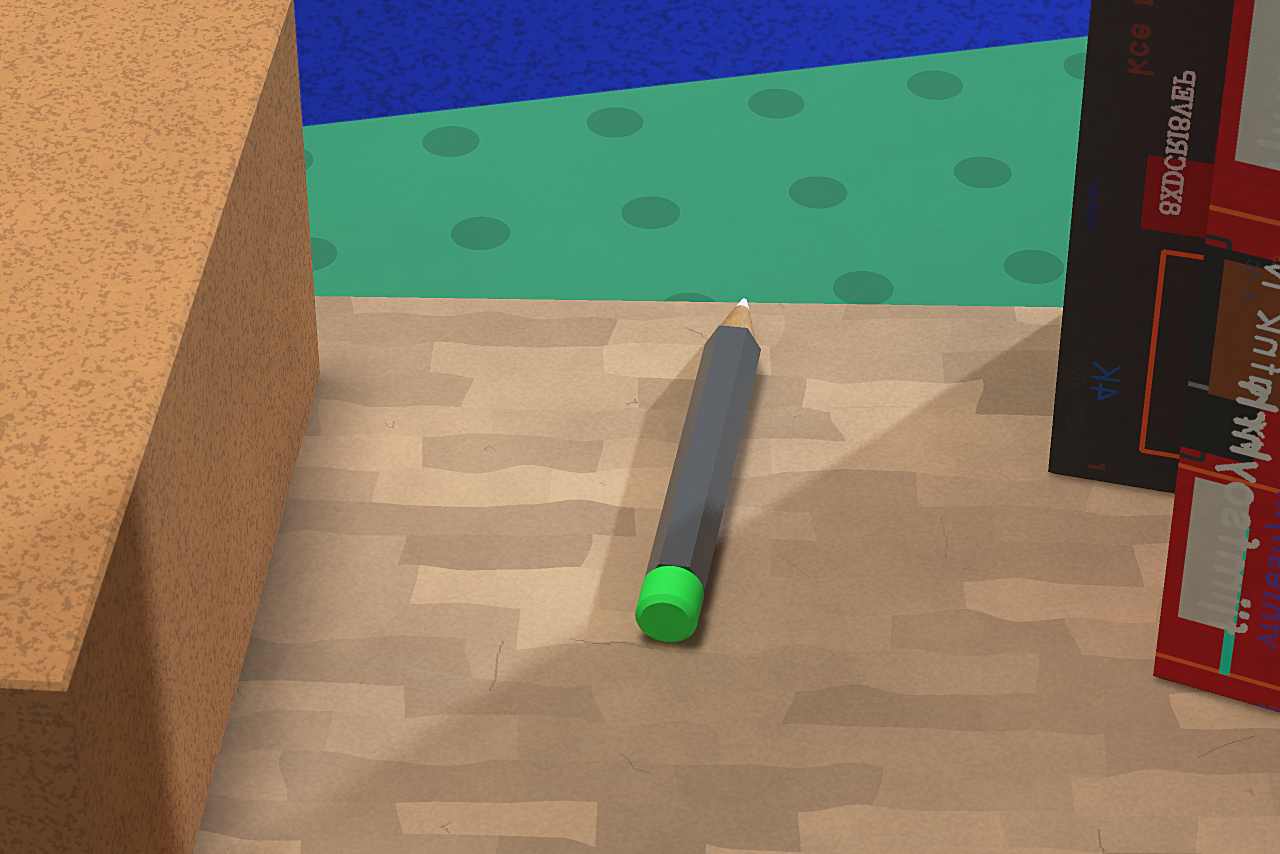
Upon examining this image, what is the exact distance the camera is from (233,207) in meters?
0.520

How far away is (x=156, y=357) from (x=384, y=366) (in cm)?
13.4

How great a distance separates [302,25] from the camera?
1.923 meters

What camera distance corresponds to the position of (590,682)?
54.5 cm

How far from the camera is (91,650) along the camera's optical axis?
1.437 feet

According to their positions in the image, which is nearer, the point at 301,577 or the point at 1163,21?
the point at 1163,21

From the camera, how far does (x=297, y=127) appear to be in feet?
1.880

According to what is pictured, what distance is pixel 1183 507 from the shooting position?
52.3 cm

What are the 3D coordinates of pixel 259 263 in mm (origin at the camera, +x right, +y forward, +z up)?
(-61, 544, 26)

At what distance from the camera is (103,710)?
0.447m

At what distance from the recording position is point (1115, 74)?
1.762ft

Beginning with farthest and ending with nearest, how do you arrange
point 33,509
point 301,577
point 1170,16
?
point 301,577
point 1170,16
point 33,509

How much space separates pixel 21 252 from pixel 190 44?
62 millimetres

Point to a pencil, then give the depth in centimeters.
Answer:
(699,482), 57.0 centimeters

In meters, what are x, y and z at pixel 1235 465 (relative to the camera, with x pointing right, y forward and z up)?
(0.090, 0.514, -0.006)

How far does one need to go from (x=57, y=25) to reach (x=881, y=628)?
0.543 ft

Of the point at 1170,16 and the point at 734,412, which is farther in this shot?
the point at 734,412

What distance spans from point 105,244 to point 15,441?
0.157 feet
